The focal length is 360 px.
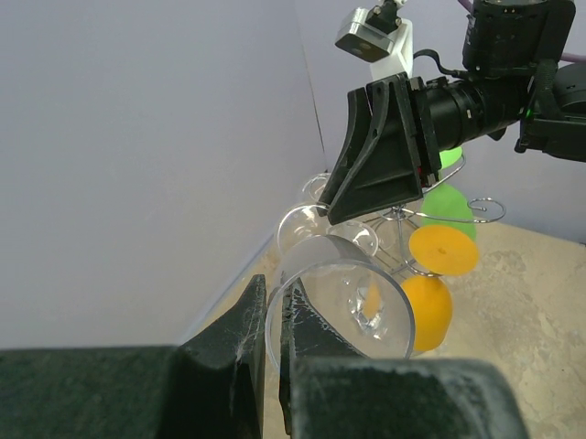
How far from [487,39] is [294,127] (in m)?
0.674

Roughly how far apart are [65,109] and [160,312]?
0.413 metres

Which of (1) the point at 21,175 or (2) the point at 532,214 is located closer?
(1) the point at 21,175

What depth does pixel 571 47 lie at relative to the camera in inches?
21.46

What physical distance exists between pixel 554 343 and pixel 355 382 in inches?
30.08

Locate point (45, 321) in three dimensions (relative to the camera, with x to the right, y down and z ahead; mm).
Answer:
(-390, 153, 544)

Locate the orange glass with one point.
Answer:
(428, 306)

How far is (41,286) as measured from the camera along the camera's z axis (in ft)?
1.724

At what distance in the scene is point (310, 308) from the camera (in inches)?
4.13

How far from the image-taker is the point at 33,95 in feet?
1.494

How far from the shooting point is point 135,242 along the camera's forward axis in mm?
634

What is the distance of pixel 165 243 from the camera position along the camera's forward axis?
2.251 feet

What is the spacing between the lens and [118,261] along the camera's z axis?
61.7cm

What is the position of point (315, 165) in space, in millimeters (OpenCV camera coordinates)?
(52, -168, 1043)

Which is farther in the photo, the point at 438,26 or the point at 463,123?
the point at 438,26

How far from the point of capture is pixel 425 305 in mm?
436

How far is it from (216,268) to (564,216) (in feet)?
2.541

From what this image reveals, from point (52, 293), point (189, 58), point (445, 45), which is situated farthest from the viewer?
point (445, 45)
